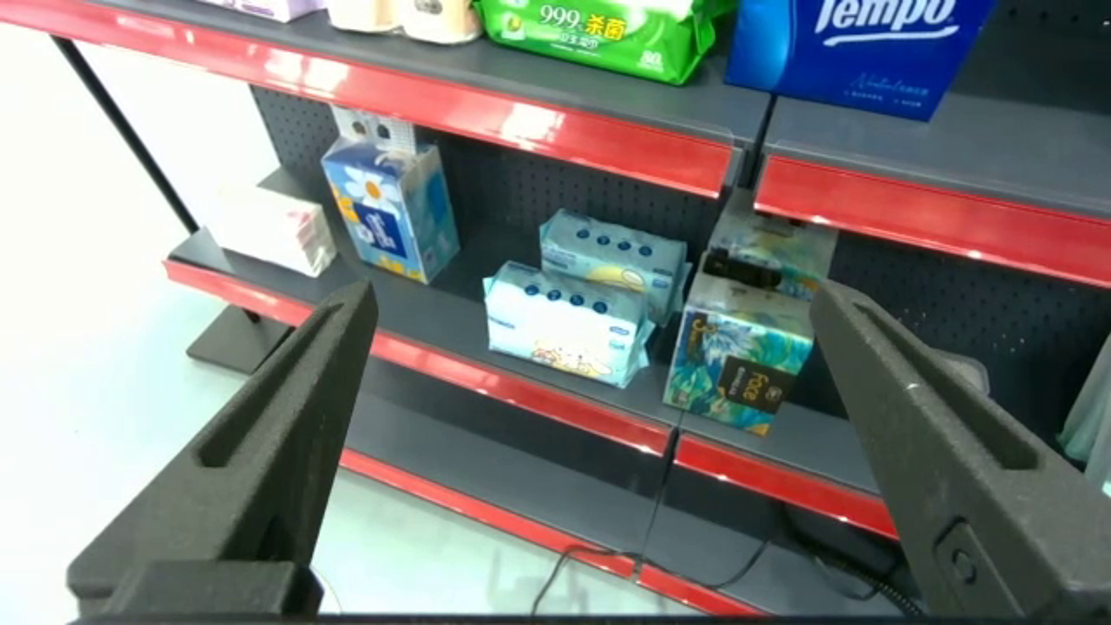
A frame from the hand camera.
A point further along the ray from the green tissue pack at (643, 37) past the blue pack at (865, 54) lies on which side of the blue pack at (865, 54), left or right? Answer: Right.
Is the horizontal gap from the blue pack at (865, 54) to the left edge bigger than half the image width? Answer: Yes.
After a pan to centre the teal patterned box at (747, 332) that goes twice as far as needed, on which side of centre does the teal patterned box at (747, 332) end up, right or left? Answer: Left.
